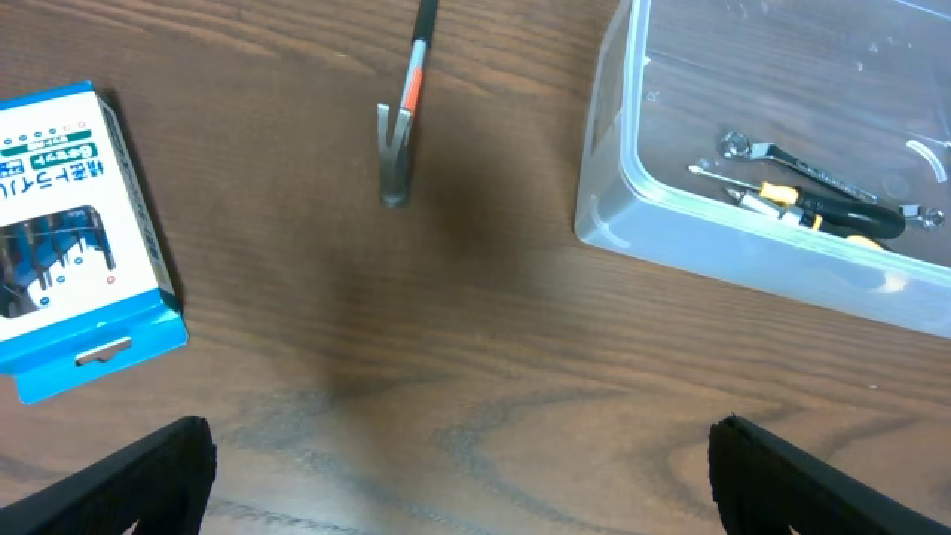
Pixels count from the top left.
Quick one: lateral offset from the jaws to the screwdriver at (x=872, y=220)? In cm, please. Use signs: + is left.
-26.2
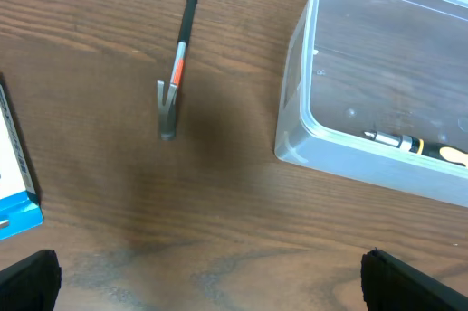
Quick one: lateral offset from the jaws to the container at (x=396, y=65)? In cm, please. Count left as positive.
-22.4
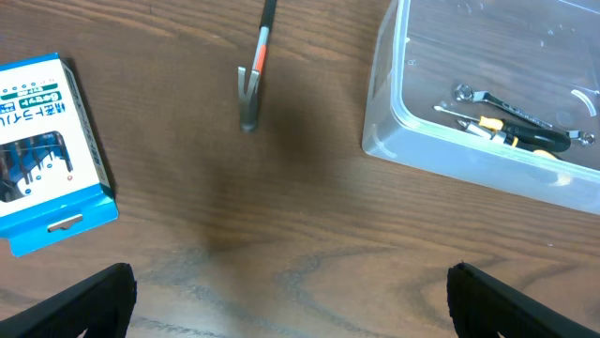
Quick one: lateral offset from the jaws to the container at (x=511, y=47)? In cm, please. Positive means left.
-25.6
